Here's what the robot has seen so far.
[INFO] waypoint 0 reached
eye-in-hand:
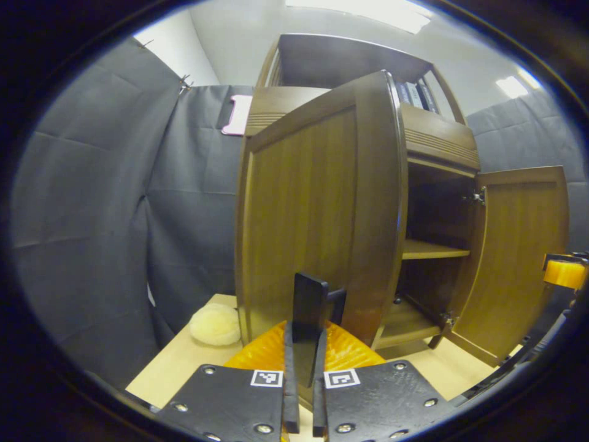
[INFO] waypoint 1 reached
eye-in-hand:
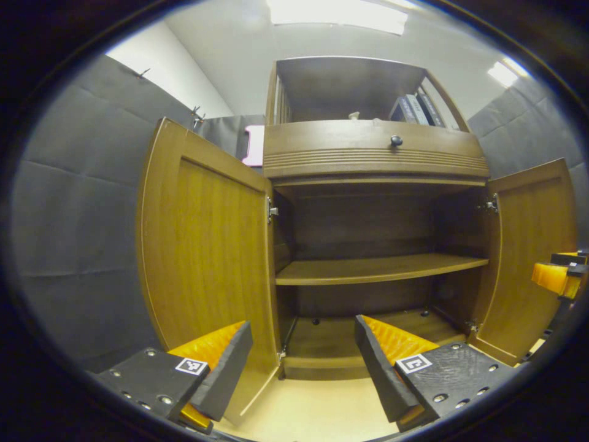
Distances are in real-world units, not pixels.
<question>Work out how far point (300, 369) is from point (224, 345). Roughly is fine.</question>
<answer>42 cm</answer>
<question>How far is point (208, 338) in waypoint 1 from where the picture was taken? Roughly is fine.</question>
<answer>10 cm</answer>
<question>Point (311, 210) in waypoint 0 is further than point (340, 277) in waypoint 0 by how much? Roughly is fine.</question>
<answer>3 cm</answer>
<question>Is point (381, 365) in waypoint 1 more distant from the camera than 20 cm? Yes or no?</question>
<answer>no</answer>
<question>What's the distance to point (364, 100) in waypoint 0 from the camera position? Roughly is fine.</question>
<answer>11 cm</answer>
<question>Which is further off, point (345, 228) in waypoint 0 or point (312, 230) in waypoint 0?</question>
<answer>point (312, 230) in waypoint 0</answer>
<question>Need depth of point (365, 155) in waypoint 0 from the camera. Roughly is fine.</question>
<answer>11 cm</answer>
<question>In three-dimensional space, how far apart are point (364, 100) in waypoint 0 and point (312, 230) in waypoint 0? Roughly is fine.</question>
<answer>12 cm</answer>
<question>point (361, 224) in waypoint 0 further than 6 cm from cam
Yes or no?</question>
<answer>yes</answer>
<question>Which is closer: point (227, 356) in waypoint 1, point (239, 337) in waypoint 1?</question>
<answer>point (227, 356) in waypoint 1</answer>
